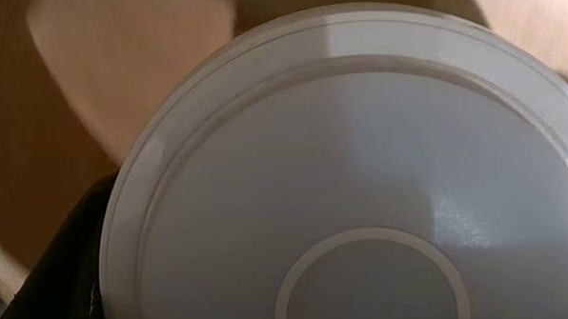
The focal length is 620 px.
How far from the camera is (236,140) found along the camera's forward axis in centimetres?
7.5

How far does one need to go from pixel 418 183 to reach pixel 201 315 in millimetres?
32

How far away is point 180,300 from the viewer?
77mm

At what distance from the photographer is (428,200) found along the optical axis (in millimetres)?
74

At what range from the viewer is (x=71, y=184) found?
317mm

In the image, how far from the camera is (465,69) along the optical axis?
0.249 feet

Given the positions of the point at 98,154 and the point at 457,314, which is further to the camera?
the point at 98,154

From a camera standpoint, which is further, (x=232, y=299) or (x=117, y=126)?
(x=117, y=126)

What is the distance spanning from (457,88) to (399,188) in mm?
14

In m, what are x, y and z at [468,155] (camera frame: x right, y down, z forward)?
(0.022, 0.000, 0.073)

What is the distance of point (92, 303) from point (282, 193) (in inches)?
1.16

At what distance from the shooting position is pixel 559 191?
0.074 metres

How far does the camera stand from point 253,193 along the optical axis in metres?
0.075

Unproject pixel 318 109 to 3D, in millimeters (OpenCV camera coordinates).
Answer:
(4, -6, 74)

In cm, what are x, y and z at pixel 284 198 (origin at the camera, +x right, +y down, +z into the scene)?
(0.0, 0.5, 7.4)

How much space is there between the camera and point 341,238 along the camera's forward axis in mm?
75

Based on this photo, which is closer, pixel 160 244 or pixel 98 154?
pixel 160 244

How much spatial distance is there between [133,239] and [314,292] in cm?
2.4

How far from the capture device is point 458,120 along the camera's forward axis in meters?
0.074
